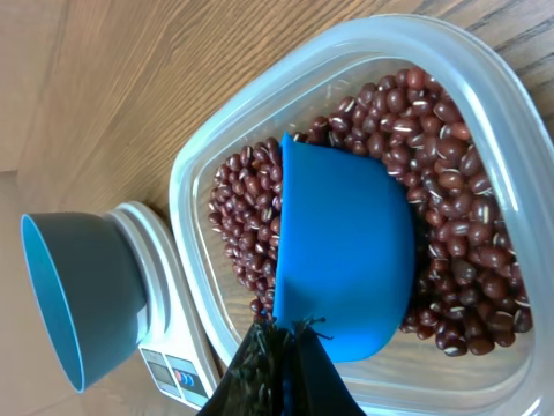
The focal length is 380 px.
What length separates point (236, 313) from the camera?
0.622 feet

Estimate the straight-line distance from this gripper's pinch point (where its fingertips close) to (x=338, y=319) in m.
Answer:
0.02

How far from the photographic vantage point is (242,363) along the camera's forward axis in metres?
0.07

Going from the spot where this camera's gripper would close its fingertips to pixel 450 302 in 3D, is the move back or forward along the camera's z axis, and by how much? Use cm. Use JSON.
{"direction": "forward", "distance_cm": 2.3}

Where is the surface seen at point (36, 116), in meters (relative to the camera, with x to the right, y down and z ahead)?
(-0.435, -0.166, 0.689)

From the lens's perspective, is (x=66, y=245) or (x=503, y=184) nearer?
(x=503, y=184)

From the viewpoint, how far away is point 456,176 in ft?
0.34

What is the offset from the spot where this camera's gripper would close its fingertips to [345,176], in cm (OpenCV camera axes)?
(1.8, -4.4, 2.4)

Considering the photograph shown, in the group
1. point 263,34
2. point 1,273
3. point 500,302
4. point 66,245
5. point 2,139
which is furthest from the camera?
point 1,273

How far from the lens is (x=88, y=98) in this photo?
46.5 cm

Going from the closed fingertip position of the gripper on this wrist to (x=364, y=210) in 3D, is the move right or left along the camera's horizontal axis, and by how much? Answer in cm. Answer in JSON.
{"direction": "right", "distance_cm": 2.3}

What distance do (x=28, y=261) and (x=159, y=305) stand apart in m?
0.17

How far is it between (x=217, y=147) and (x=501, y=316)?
118 mm

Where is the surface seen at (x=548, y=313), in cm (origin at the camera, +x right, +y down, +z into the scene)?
(5.4, 2.1, 7.2)

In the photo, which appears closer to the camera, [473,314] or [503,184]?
[503,184]

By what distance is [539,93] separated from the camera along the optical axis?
12.3 cm

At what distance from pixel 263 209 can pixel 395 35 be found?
3.62 inches

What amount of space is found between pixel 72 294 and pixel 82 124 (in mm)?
297

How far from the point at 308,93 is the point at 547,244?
0.08 meters

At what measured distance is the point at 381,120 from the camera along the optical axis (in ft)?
0.40

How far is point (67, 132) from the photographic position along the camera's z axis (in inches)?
22.02

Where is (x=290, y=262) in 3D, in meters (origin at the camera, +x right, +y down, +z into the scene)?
(0.004, 0.016, 0.107)

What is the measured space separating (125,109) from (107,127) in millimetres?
62

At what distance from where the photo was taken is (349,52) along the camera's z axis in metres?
0.10

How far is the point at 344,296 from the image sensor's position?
0.356ft

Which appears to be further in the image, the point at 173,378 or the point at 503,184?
the point at 173,378

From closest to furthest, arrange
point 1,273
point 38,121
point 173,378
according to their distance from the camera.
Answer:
point 173,378
point 38,121
point 1,273
